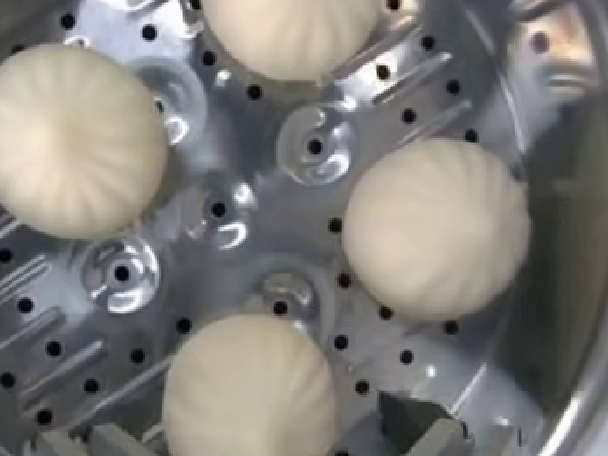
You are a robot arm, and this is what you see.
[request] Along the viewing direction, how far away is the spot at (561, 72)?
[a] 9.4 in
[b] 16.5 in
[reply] [a] 9.4 in
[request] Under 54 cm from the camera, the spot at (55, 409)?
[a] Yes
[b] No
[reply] [a] Yes
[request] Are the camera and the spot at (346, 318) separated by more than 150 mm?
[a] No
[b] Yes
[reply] [b] Yes
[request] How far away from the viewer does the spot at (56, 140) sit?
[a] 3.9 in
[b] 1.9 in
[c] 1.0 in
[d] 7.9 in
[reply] [d] 7.9 in
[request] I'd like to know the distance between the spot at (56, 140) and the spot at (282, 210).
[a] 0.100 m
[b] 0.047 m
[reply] [a] 0.100 m
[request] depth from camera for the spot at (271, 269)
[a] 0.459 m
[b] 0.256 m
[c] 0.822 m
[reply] [b] 0.256 m
